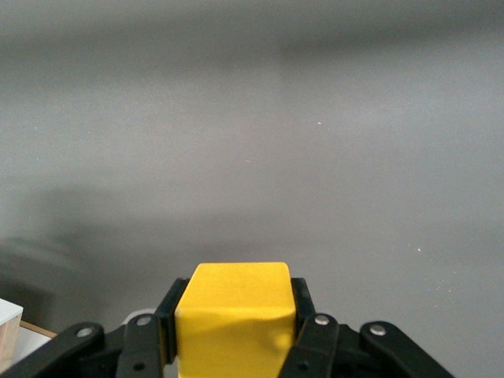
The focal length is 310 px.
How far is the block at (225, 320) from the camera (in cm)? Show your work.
True span ≈ 4.8 cm
Endpoints: (176, 320), (294, 320)
Span in the image = 294 − 176 = 118 px
Depth = focal length × true span ÷ span in the image = 310 × 4.8 ÷ 118 = 12.6 cm
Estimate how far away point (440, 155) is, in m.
0.454
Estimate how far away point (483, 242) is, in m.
0.467
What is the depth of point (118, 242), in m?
0.564
